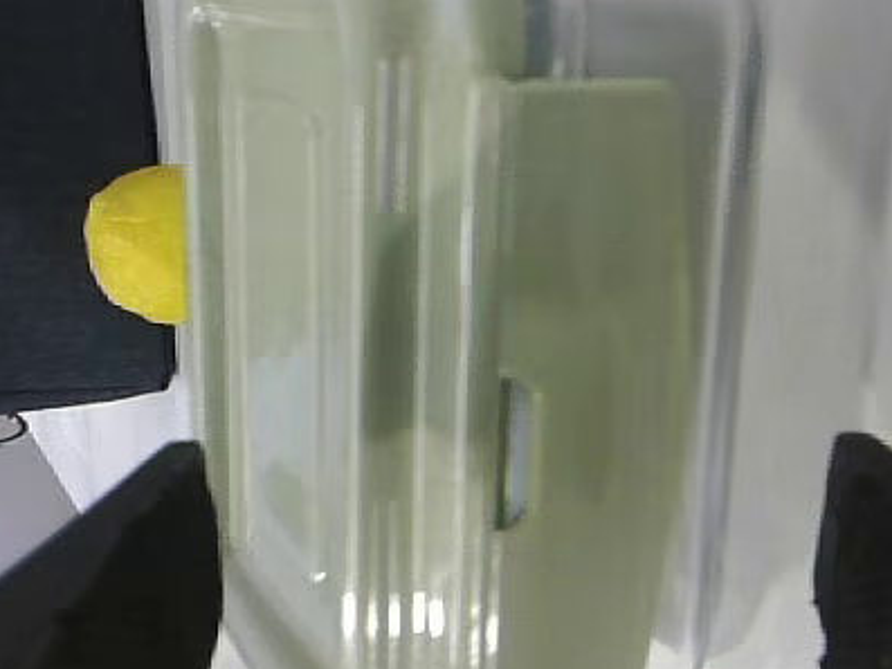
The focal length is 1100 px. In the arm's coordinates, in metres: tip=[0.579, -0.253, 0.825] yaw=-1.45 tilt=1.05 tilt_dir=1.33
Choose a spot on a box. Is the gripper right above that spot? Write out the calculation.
Box: at (452, 299)
Spot straight below the gripper: (877, 437)
Gap right in the picture ~ -0.010 m
Gap up in the picture ~ 0.022 m
Picture right, in the arm's axes = (cos(yaw), sin(yaw)) = (cos(-1.45), sin(-1.45)) = (0.121, -0.993)
Picture up, in the arm's axes = (-sin(yaw), cos(yaw)) = (0.993, 0.121)
Move = gap right * picture right + gap up * picture up = -0.010 * (0.121, -0.993) + 0.022 * (0.993, 0.121) = (0.021, 0.013) m
Goal = tip + move = (0.579, -0.253) + (0.021, 0.013) = (0.600, -0.240) m
Distance to move = sqrt(0.021**2 + 0.013**2) = 0.025 m
Lined up (within 0.02 m)? 0.025 >= 0.02, so no
